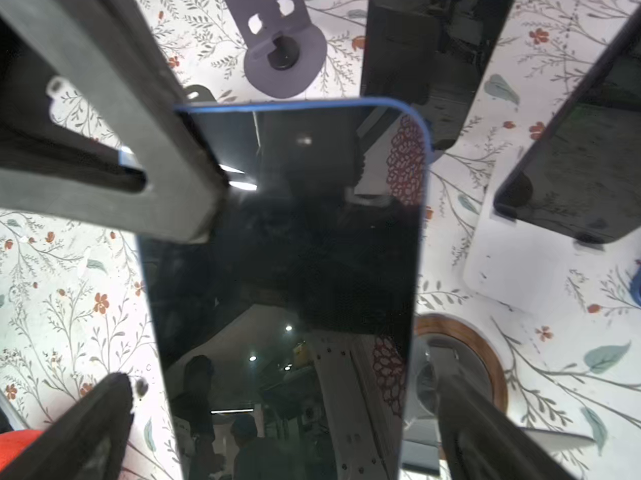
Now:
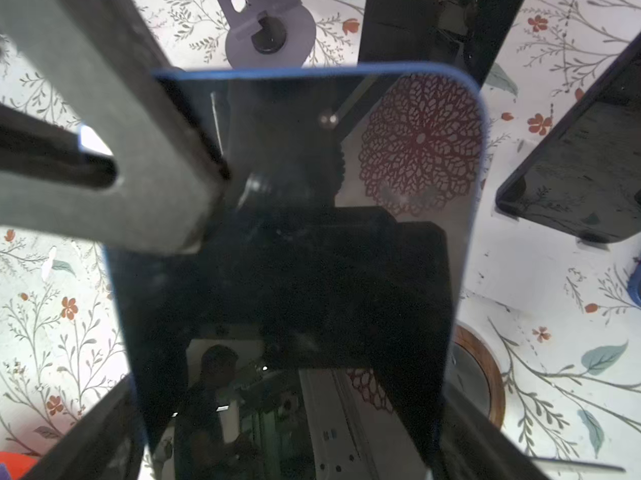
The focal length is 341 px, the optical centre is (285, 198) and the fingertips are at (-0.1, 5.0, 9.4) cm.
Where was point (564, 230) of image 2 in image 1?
[562, 232]
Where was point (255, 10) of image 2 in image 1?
[270, 31]
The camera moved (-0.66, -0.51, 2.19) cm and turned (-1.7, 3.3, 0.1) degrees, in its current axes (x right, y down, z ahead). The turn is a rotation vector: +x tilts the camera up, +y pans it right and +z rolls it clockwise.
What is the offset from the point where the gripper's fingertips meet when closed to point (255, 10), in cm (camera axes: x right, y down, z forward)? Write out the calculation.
In image 1: (270, 31)
Lens distortion: small
With the camera's turn undone = (270, 31) rotated by (1.7, -3.3, -0.1) degrees = (250, 18)
Disparity in y = 18 - 10 = 8 px, too small to triangulate
Depth by eye ≈ 26.3 cm
Right of the camera ≈ -2.3 cm
Down from the camera ≈ -13.6 cm
Offset = (right, down, depth) - fingertips = (-2.3, -13.6, 26.3) - (-0.1, 5.0, 9.4) = (-2.2, -18.6, 16.9) cm
Between the fingers? no
